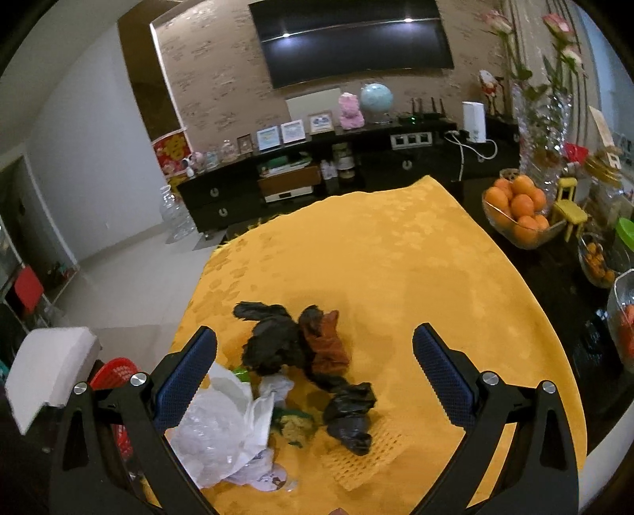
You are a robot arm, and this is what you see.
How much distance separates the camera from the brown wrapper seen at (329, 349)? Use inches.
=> 9 inches
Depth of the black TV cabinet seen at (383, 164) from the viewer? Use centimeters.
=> 115 centimeters
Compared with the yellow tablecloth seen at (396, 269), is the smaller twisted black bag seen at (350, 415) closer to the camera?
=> Yes
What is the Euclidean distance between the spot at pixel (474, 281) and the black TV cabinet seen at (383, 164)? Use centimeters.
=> 101 centimeters
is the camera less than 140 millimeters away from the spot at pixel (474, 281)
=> No
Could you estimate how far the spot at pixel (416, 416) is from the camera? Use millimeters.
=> 189 millimeters
